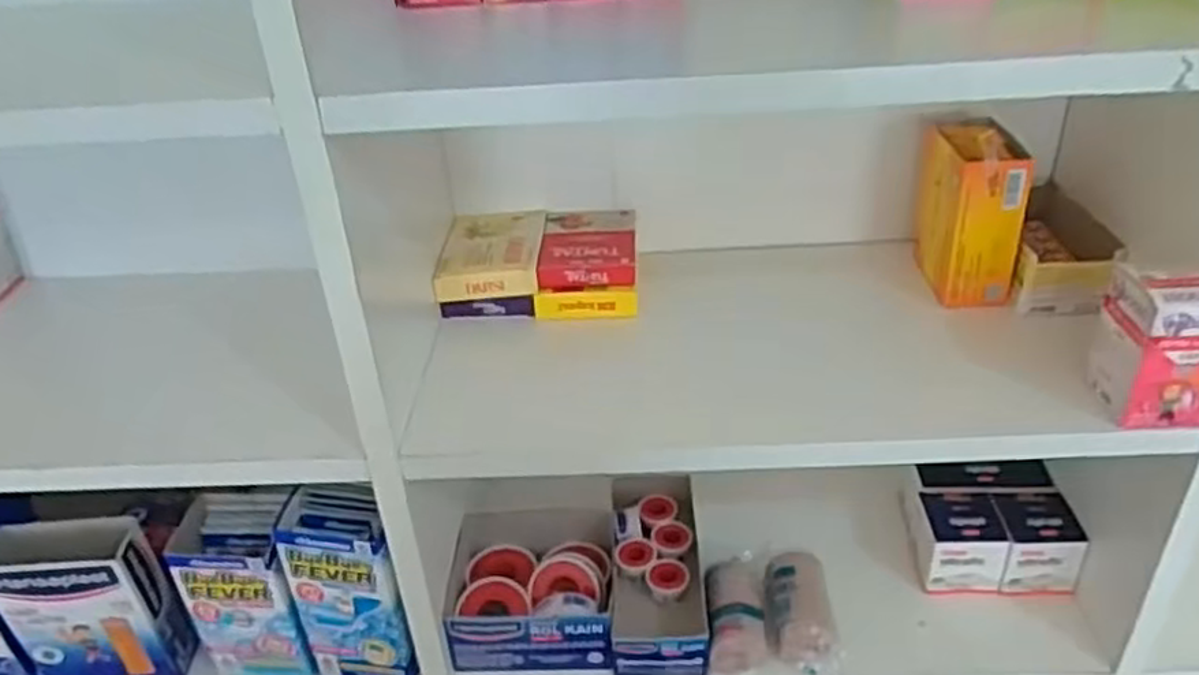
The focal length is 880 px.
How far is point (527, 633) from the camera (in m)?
0.662
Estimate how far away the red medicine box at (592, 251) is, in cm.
67.2
